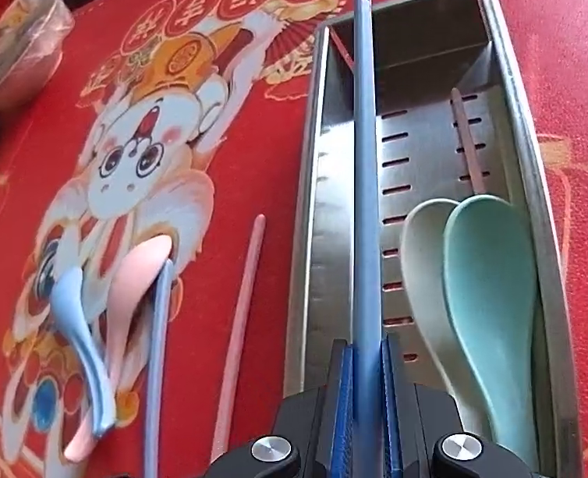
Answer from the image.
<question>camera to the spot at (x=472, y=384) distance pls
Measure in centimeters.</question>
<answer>Looks like 14.5 cm.</answer>
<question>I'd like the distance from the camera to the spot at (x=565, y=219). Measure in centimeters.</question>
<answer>Depth: 17.3 cm.</answer>
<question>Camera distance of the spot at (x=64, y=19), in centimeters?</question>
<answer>It's roughly 52.7 cm from the lens.</answer>
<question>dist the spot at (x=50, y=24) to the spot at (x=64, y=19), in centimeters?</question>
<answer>I get 2.8 cm.</answer>
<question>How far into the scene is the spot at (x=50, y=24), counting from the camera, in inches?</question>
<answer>That's 19.9 in.</answer>
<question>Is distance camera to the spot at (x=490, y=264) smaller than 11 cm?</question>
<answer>no</answer>
